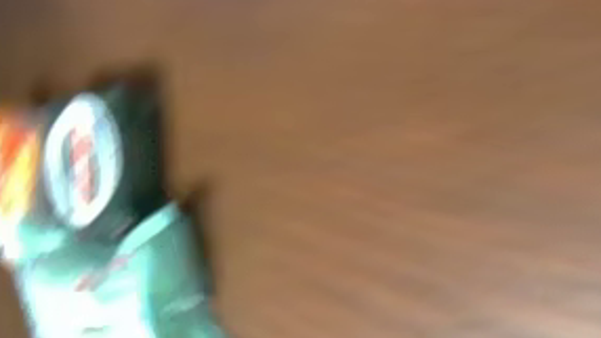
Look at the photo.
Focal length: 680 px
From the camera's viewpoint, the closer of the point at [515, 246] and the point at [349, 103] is the point at [515, 246].
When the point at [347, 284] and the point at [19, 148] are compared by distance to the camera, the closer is the point at [347, 284].
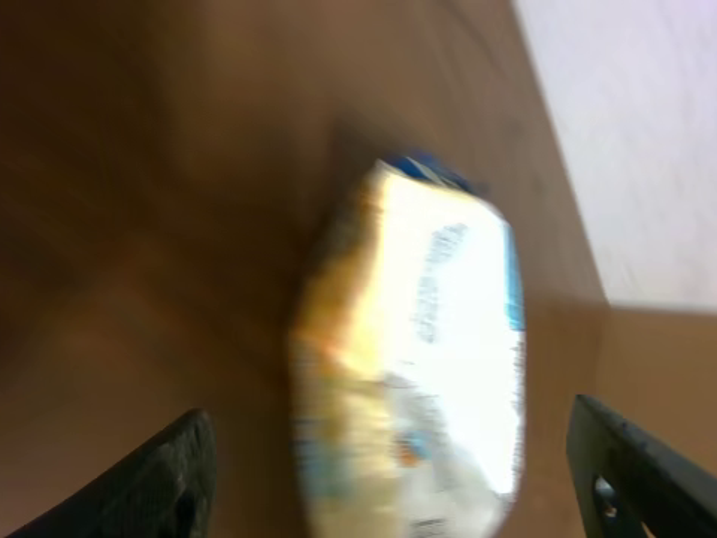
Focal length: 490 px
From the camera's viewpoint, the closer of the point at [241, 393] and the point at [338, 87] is the point at [241, 393].
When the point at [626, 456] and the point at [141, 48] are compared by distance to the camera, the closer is the point at [626, 456].
